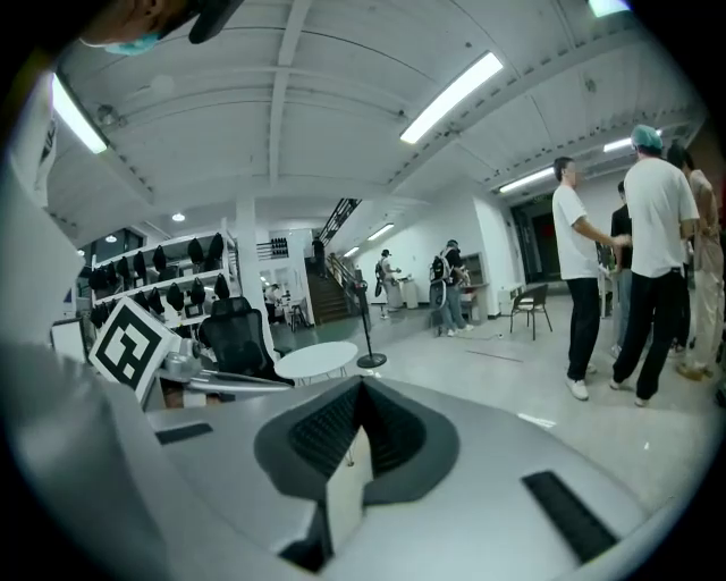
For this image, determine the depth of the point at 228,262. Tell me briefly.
About 1.52 m.
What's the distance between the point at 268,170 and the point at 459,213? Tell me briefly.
Looks like 3.51 m.
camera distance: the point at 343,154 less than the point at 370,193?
yes
